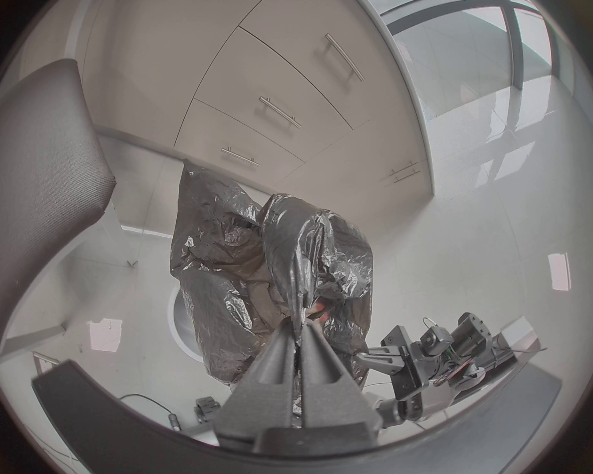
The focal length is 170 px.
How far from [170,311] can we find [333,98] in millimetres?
651

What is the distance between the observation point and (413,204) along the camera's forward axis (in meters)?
0.97

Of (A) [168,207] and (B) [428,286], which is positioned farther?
(B) [428,286]

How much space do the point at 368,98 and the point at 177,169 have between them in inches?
29.03

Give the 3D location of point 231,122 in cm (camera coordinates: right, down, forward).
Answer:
(-19.7, -34.7, 42.3)

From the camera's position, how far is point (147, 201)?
1.484 feet

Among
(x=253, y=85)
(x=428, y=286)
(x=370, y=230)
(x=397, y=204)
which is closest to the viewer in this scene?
(x=253, y=85)

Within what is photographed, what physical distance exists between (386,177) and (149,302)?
3.547 feet

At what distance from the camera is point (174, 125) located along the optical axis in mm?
378

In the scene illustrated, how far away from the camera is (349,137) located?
51.2cm

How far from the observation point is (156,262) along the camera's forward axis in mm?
437

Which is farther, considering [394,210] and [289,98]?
[394,210]

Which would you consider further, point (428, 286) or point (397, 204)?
point (397, 204)

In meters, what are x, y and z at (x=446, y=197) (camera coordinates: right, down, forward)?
(0.947, -0.244, 0.814)

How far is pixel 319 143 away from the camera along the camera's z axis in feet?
1.76

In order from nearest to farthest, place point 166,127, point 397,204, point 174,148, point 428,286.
point 166,127 → point 174,148 → point 428,286 → point 397,204

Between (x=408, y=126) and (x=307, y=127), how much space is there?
0.36 meters

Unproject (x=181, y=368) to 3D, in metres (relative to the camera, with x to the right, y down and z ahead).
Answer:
(-0.364, 0.421, 0.375)

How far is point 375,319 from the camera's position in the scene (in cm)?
102.5

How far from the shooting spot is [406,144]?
52.7 centimetres

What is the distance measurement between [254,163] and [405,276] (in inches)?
42.34

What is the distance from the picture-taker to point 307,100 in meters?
0.38

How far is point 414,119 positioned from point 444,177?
27.50 inches
